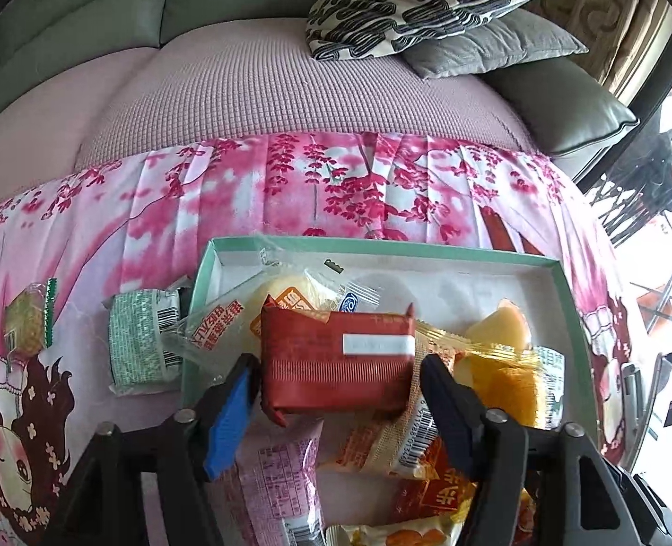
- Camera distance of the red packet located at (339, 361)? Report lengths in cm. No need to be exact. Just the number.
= 10
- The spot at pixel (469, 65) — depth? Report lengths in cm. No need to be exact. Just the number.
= 35
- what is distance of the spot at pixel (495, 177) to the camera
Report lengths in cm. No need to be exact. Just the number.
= 29
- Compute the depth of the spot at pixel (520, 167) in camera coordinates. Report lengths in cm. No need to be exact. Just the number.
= 31
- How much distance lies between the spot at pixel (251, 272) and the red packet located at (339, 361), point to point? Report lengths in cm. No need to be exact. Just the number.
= 10
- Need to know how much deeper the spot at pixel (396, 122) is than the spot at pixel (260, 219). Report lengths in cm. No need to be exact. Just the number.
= 10
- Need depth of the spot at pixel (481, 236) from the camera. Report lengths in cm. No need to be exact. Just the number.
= 24
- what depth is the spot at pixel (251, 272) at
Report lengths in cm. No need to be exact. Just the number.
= 18
